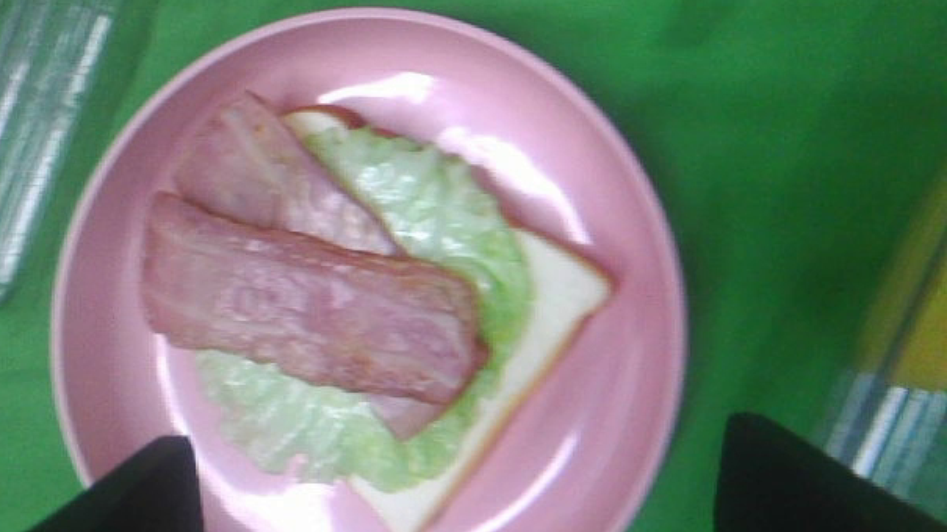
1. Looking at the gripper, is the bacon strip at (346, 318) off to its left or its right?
Confirmed: left.
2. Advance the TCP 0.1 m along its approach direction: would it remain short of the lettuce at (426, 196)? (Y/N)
Y
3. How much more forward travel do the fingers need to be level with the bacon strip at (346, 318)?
About 13 cm, forward only.
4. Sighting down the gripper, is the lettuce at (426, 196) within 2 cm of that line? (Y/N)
Y
